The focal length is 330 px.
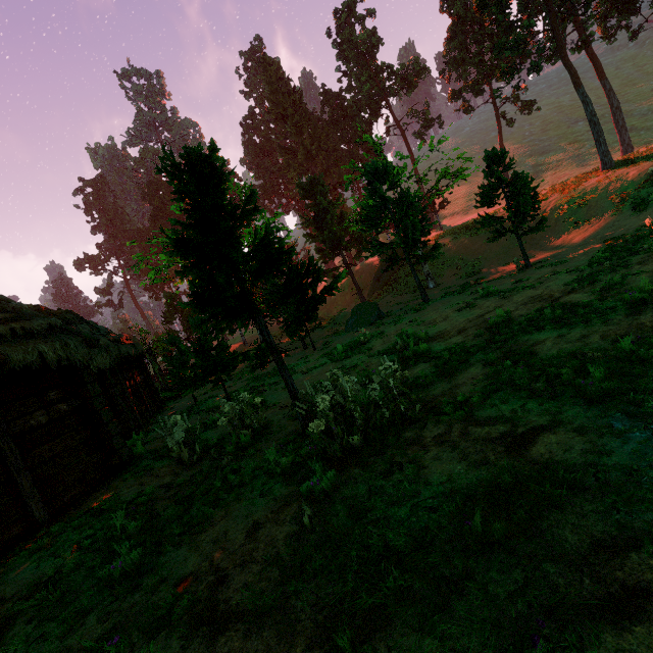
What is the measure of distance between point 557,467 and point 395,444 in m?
2.10

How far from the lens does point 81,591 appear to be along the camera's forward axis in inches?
165

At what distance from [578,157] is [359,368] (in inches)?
2001

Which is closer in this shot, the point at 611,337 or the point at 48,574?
the point at 48,574

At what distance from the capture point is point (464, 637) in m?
2.03

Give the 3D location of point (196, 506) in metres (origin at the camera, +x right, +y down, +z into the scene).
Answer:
(-2.22, 3.07, 5.57)

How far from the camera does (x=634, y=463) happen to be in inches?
109

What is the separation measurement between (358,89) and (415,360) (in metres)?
43.1

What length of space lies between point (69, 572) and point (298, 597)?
3.79m

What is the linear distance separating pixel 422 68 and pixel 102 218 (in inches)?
2182

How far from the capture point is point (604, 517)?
2.42 m

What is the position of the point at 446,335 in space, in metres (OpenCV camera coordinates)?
(3.71, 0.27, 10.09)

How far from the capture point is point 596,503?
2.57 metres

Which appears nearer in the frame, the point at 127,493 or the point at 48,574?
the point at 48,574

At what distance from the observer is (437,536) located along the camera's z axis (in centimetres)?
292

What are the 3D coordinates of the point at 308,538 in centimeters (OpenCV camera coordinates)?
(-20, 231, 357)

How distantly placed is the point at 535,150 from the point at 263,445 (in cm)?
6396

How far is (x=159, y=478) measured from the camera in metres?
7.18

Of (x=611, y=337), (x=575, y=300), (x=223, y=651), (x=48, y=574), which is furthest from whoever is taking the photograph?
(x=575, y=300)

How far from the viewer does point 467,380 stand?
234 inches

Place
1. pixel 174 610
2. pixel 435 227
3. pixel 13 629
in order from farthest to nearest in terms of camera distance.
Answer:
1. pixel 435 227
2. pixel 13 629
3. pixel 174 610

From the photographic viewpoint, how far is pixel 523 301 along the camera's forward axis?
33.1 ft
